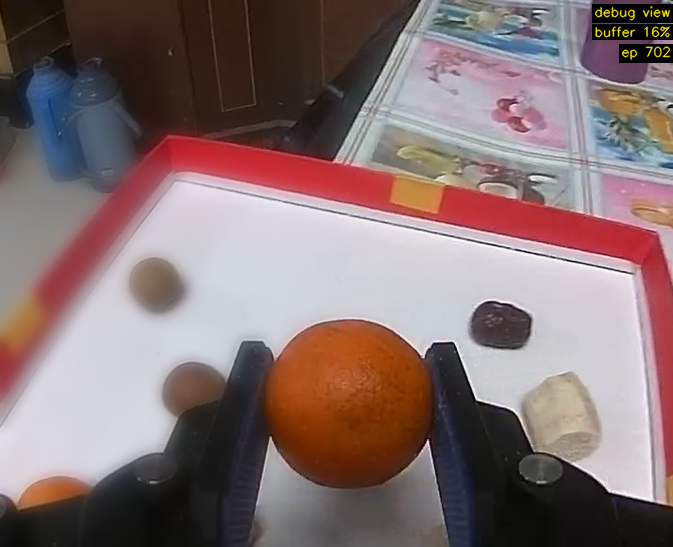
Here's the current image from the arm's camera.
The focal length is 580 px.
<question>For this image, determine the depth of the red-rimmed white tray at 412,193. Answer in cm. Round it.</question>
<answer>28 centimeters</answer>
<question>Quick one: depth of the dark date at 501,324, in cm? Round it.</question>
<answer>24 centimeters</answer>
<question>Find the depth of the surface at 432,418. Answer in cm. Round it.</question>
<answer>11 centimeters</answer>
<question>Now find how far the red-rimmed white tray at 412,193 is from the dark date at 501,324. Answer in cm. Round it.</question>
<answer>8 centimeters</answer>
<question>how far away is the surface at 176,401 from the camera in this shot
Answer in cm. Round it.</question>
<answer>20 centimeters</answer>
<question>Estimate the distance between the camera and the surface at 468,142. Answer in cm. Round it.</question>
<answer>37 centimeters</answer>
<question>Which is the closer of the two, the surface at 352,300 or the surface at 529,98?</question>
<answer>the surface at 352,300</answer>
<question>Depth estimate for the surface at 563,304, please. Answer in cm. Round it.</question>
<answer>26 centimeters</answer>
